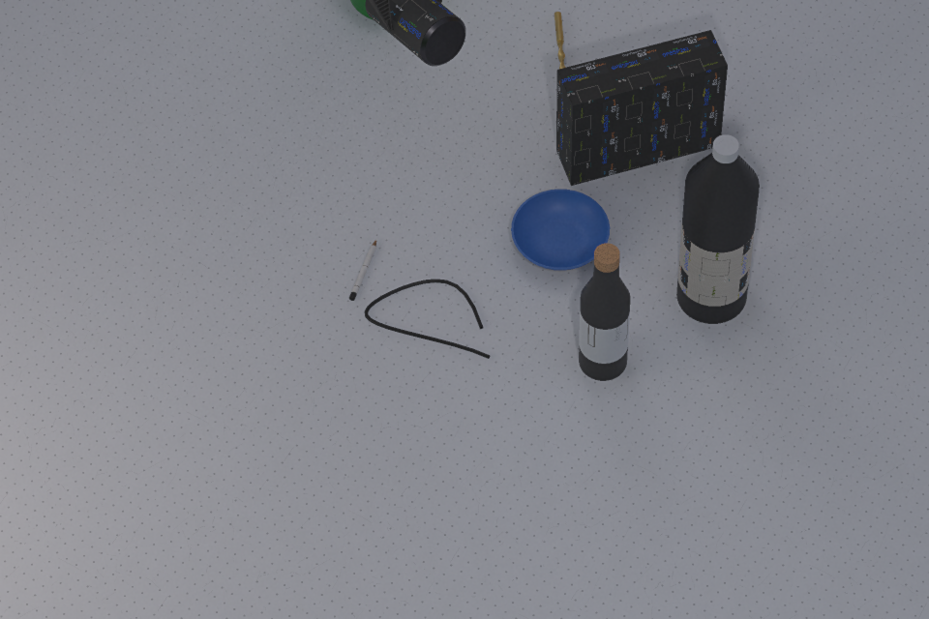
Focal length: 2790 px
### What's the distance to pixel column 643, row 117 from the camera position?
3.51 meters.

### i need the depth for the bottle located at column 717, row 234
3.31 meters.

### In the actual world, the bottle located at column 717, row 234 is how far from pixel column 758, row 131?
0.37 meters.

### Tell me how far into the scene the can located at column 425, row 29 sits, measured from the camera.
3.25 meters.

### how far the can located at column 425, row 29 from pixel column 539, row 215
0.40 meters.

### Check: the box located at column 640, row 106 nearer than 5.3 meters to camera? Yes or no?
Yes.

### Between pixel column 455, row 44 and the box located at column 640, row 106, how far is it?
0.32 meters.

